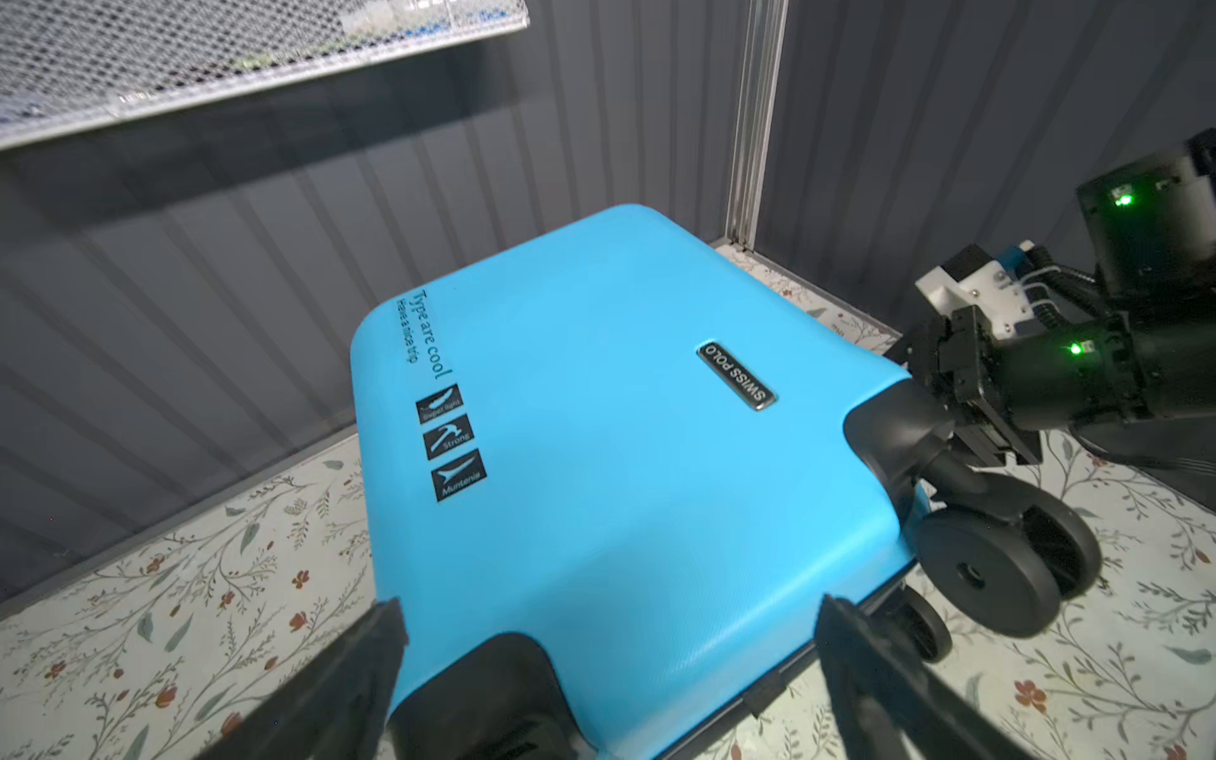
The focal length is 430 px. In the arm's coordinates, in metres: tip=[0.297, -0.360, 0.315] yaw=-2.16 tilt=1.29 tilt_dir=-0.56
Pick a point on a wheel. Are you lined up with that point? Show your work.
Wheel: pixel (985, 568)
Where the gripper would land if lowered vertically: (630, 717)
Error right in the image ≈ 0.162 m
Error up in the image ≈ 0.049 m
Image right, in the arm's axes = (cos(yaw), sin(yaw)) = (cos(-2.16), sin(-2.16)) = (-0.556, -0.831)
Image up, in the arm's axes = (-sin(yaw), cos(yaw)) = (0.831, -0.556)
Move = error right * image right + error up * image up = 0.162 * (-0.556, -0.831) + 0.049 * (0.831, -0.556) = (-0.049, -0.162) m
Goal = tip + move = (0.297, -0.360) + (-0.049, -0.162) = (0.248, -0.522) m
Length of the move = sqrt((-0.049)^2 + (-0.162)^2) = 0.169 m
Lined up (within 0.02 m)? 0.169 >= 0.02, so no
